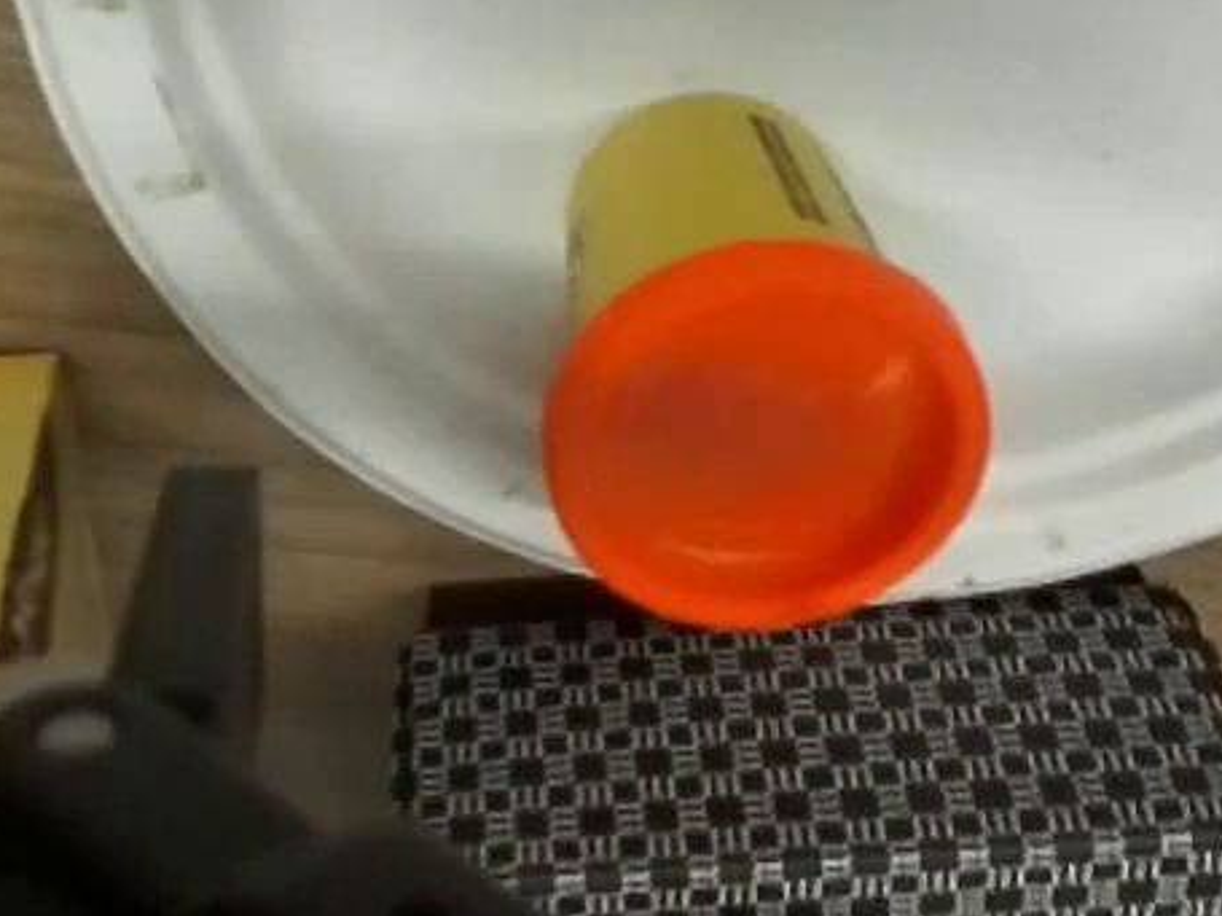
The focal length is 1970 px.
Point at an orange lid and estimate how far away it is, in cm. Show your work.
Position in the image: (766, 406)
Edges: (546, 436), (989, 436)
Size in pixels = 989 - 546 = 443 px
Actual size ≈ 4.9 cm
Depth = focal length × actual size / size in pixels = 1970 × 4.9 / 443 = 21.8 cm
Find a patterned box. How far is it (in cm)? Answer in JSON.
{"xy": [944, 783], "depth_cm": 26.0}
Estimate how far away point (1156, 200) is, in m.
0.27
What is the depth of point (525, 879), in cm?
25.5
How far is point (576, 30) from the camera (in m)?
0.25
